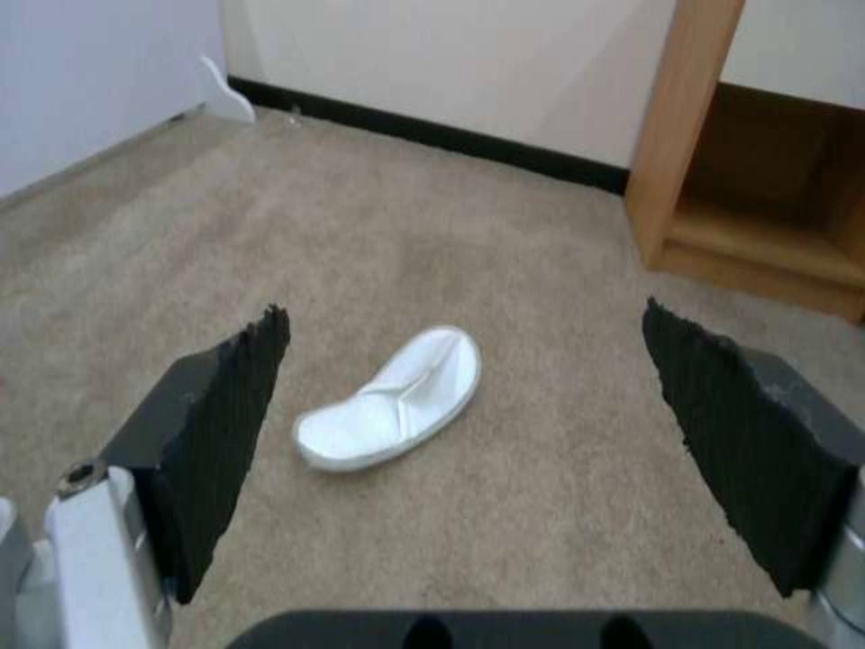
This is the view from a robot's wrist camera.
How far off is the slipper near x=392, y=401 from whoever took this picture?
Roughly 52.4 cm
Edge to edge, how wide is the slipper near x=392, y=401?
Roughly 9.2 cm
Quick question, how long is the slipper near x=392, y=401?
Roughly 25.1 cm
